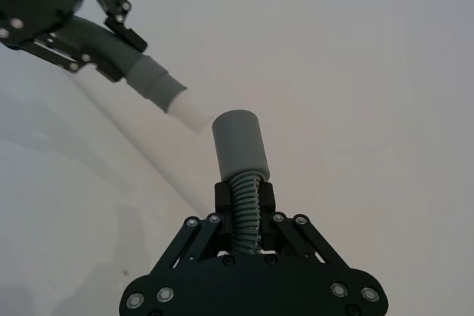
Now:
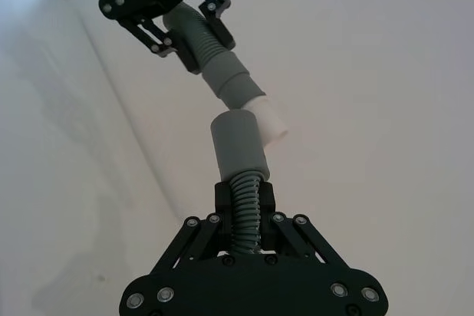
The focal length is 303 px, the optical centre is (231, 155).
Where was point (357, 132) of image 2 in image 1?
[328, 63]
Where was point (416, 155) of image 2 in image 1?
[390, 72]
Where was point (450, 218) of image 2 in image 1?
[434, 125]
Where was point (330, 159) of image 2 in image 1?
[308, 98]
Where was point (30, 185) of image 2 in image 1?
[8, 206]
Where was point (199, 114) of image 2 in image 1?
hidden
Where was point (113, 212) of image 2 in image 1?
[105, 208]
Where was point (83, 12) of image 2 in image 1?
hidden
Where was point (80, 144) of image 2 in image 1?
[48, 149]
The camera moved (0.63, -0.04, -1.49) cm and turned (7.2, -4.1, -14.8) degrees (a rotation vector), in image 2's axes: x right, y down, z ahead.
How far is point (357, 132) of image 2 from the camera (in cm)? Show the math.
In image 1: (328, 63)
Lens distortion: small
With the camera's turn undone = (328, 63) rotated by (-7.2, 4.1, 14.8) degrees = (365, 131)
Shift in x = 365 - 357 = 8 px, too small to triangulate
Depth by eye ≈ 43.9 cm
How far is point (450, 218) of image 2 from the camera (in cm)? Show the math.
In image 1: (434, 125)
Lens distortion: small
With the camera's turn undone = (434, 125) rotated by (-7.2, 4.1, 14.8) degrees = (464, 221)
Shift in x = 464 - 450 = 14 px
Pixels from centre = 464 - 231 = 233 px
Depth = (focal length × move right - pixels from centre × move ahead) / shift = (303 × 0.63 - 233 × (-1.49)) / 14 = (190.89 - (-347.17)) / 14 = 538.06 / 14 = 38.4 cm
